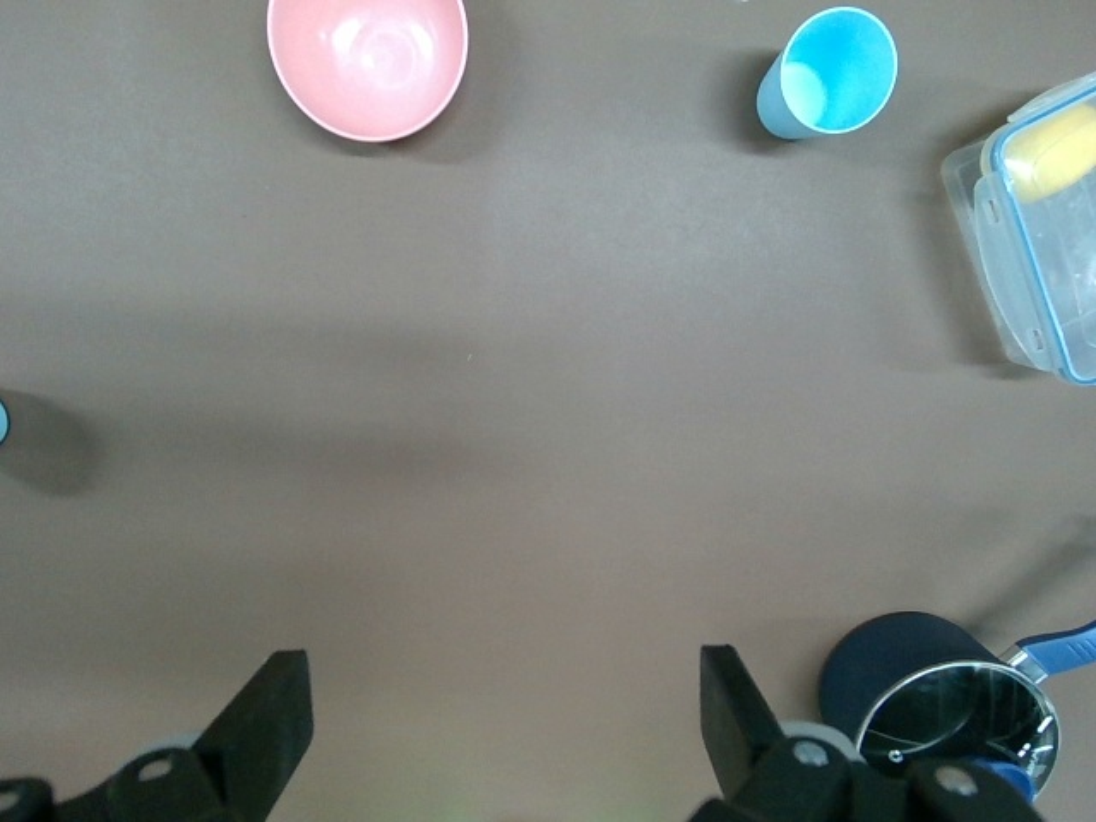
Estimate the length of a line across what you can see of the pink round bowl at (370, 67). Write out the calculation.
Actual size ≈ 12.8 cm
Edges: (276, 71), (463, 71)
Size in the image = 463 − 276 = 187 px
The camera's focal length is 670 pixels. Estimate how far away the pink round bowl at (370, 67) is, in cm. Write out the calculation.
Distance = focal length × actual size ÷ size in the image = 670 × 12.8 ÷ 187 = 45.9 cm
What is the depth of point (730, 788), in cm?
11.6
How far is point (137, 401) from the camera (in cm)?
54.5
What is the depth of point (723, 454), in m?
0.566
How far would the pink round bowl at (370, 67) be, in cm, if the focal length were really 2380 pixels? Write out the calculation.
Distance = focal length × actual size ÷ size in the image = 2380 × 12.8 ÷ 187 = 162.9 cm
